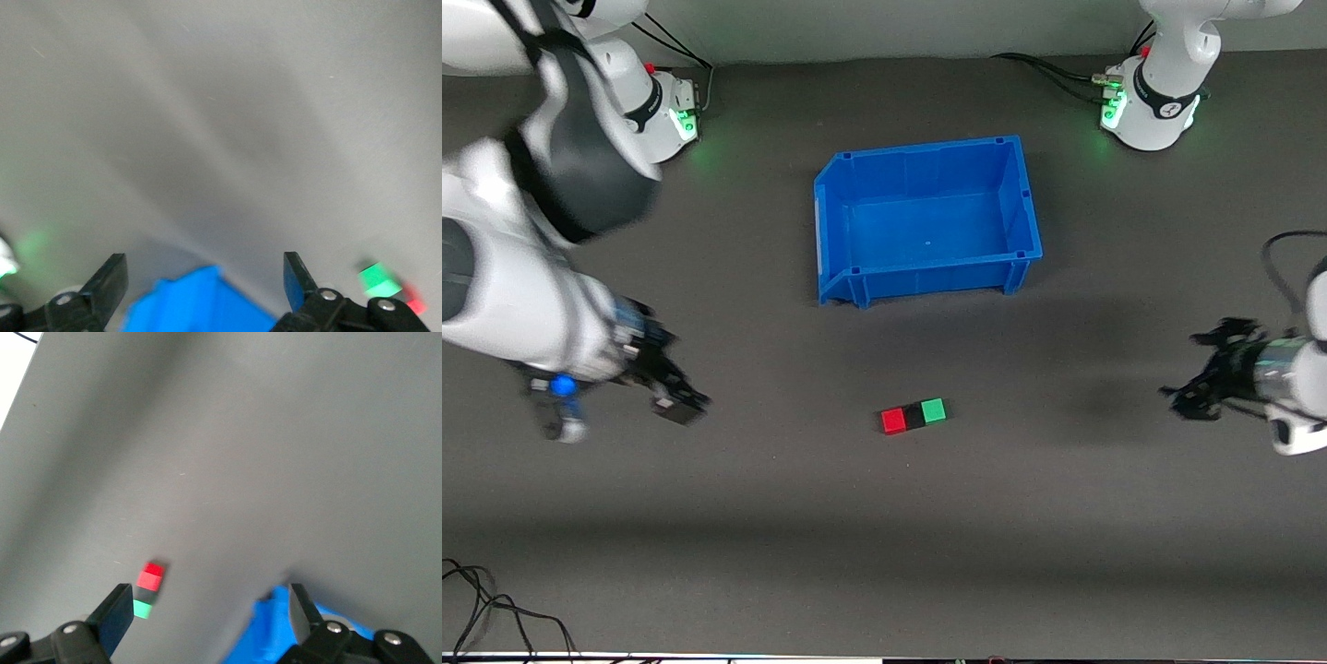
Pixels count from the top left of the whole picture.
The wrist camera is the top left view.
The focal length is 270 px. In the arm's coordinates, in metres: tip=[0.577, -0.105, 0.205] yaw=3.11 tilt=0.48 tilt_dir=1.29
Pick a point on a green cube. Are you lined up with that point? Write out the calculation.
Green cube: at (378, 277)
Where the gripper would land: (234, 133)
Gap right in the image ≈ 0.231 m
Gap up in the image ≈ -0.229 m
Image right, in the arm's axes = (cos(yaw), sin(yaw)) = (cos(3.11), sin(3.11)) = (-1.000, 0.032)
Image up, in the arm's axes = (-sin(yaw), cos(yaw)) = (-0.032, -1.000)
Move = gap right × image right + gap up × image up = 0.231 × (-1.000, 0.032) + (-0.229) × (-0.032, -1.000) = (-0.224, 0.236) m
Target = tip + move = (0.577, -0.105) + (-0.224, 0.236) = (0.353, 0.131) m
Length of the move = √((-0.224)² + 0.236²) = 0.325 m
Lined up (within 0.02 m)? 0.325 ≥ 0.02, so no
